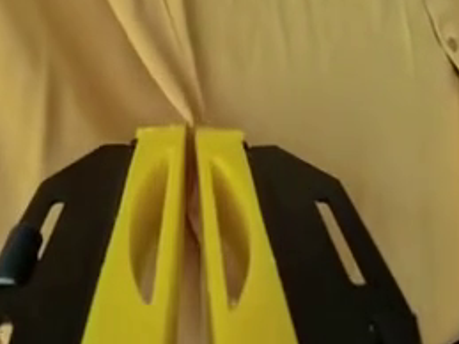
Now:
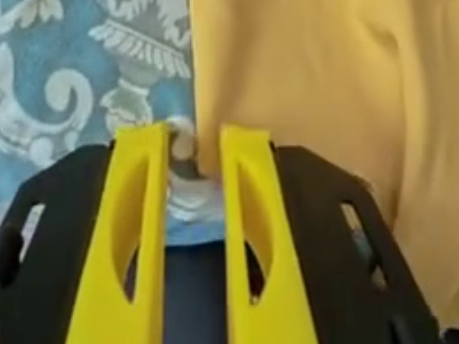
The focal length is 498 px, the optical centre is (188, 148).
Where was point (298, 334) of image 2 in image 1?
moved
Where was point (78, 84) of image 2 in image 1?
out of view
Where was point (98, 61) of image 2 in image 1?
out of view
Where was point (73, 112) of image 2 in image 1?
out of view
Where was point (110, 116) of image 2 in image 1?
out of view
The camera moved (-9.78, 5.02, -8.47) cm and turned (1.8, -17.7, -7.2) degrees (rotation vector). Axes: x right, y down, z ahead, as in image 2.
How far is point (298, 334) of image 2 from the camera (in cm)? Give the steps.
In image 1: it moved, so can't triangulate
Depth by eye ≈ 7.4 cm
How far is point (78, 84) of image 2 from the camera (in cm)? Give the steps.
In image 1: out of view, so can't triangulate
Depth by eye ≈ 24.3 cm
